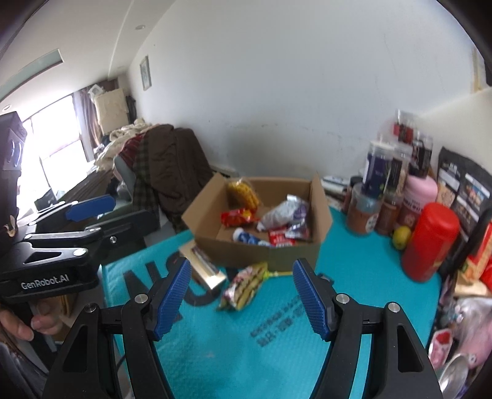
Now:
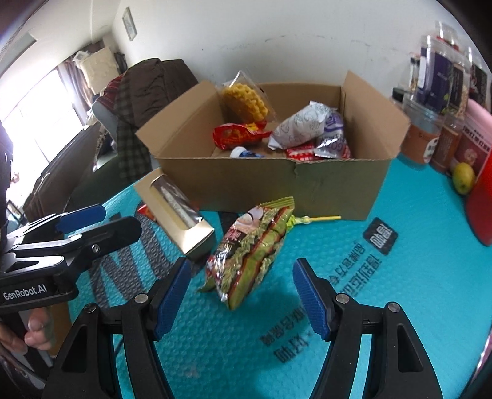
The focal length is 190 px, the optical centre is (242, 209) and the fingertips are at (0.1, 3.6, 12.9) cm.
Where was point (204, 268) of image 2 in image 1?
[217, 298]
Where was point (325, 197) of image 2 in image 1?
[286, 262]
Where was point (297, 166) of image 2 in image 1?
[270, 248]
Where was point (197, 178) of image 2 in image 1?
[216, 249]
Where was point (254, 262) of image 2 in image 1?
[247, 291]
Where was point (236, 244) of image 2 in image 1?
[239, 283]
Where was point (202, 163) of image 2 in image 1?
[219, 242]
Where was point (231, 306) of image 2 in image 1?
[234, 316]
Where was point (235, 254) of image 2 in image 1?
[239, 288]
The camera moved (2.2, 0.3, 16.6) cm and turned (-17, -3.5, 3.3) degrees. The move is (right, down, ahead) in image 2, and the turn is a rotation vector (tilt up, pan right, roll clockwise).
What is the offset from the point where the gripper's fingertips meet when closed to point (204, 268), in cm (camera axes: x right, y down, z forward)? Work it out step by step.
Same point in image 1: (217, 298)
Lens distortion: too large to triangulate
Depth ≈ 18.9 cm
Right of the camera ≈ -4.0 cm
Down from the camera ≈ 6.2 cm
From the fingertips = (right, down, depth) - fingertips = (-4.0, 6.2, 18.9) - (0.1, 3.6, 12.9) = (-4.1, 2.6, 6.0) cm
Is that point where the fingertips would close? no
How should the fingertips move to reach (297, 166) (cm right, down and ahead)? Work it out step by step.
Same point in image 1: (270, 248)
Lens distortion: too large to triangulate
Depth ≈ 14.2 cm
Right of the camera ≈ 4.3 cm
Down from the camera ≈ -3.4 cm
From the fingertips = (right, down, depth) - fingertips = (4.3, -3.4, 14.2) - (0.1, 3.6, 12.9) = (4.2, -7.0, 1.3) cm
Is that point where the fingertips would close? no
